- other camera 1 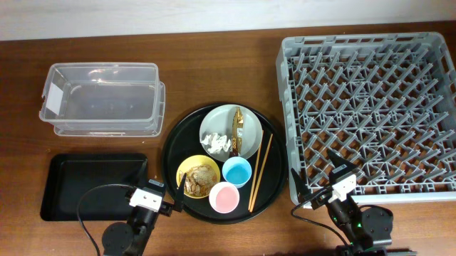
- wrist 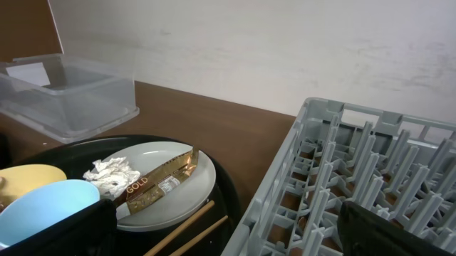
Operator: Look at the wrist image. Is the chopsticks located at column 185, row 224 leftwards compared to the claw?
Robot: Yes.
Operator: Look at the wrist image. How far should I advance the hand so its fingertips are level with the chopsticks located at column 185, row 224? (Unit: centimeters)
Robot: Approximately 14.0 centimetres.
